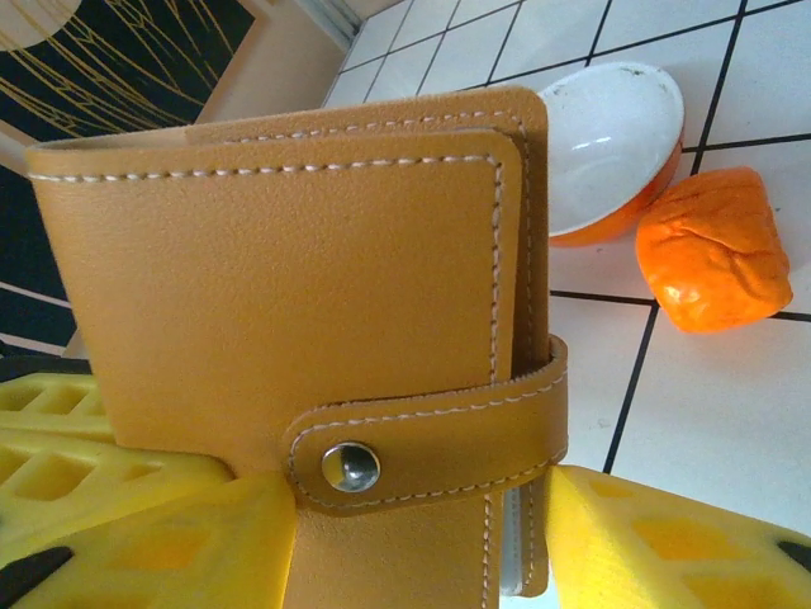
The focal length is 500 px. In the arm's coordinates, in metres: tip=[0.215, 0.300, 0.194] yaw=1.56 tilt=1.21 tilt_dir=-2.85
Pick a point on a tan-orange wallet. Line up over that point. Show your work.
Tan-orange wallet: pixel (299, 284)
Spot straight below the gripper: (416, 494)
Error right in the image ≈ 0.013 m, after correcting for the viewing angle (in raw pixels, the point is left of the landing spot)
Error up in the image ≈ 0.018 m
Image right, in the arm's axes = (cos(yaw), sin(yaw)) = (cos(1.56), sin(1.56)) = (0.011, 1.000)
Image up, in the arm's axes = (-sin(yaw), cos(yaw)) = (-1.000, 0.011)
Move = error right · image right + error up · image up = 0.013 · (0.011, 1.000) + 0.018 · (-1.000, 0.011) = (-0.018, 0.013) m
New position = tip + move = (0.215, 0.300) + (-0.018, 0.013) = (0.197, 0.313) m
Length of the move = √((-0.018)² + 0.013²) = 0.022 m
Lined up before the move (within 0.02 m)? 0.022 ≥ 0.02, so no
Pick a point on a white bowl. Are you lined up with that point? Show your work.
White bowl: pixel (615, 113)
Spot straight below the gripper: (416, 494)
Error right in the image ≈ 0.049 m
Error up in the image ≈ 0.241 m
Image right, in the arm's axes = (cos(yaw), sin(yaw)) = (cos(1.56), sin(1.56)) = (0.011, 1.000)
Image up, in the arm's axes = (-sin(yaw), cos(yaw)) = (-1.000, 0.011)
Move = error right · image right + error up · image up = 0.049 · (0.011, 1.000) + 0.241 · (-1.000, 0.011) = (-0.240, 0.052) m
New position = tip + move = (0.215, 0.300) + (-0.240, 0.052) = (-0.025, 0.352) m
Length of the move = √((-0.240)² + 0.052²) = 0.246 m
Lined up (within 0.02 m)? 0.246 ≥ 0.02, so no
